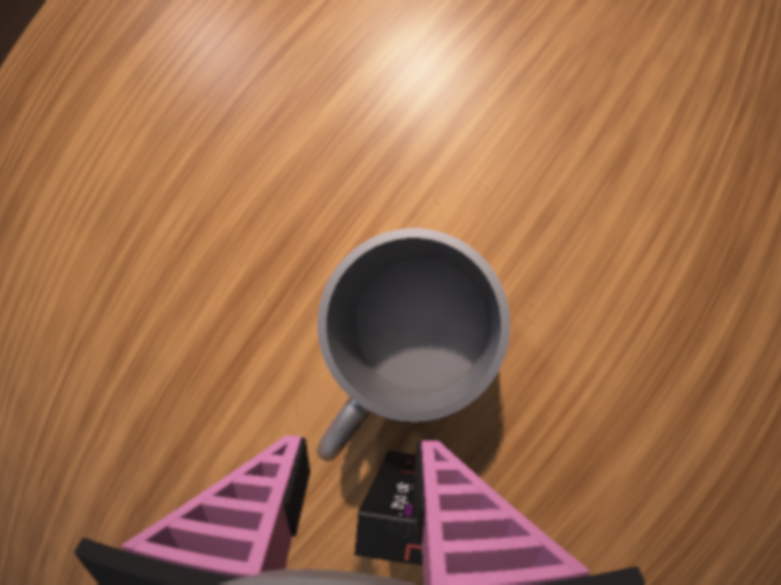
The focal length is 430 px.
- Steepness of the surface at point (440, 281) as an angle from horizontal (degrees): 0
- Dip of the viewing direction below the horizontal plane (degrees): 81
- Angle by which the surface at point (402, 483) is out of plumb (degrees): 0
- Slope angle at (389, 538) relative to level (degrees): 0
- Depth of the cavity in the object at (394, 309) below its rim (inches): 2
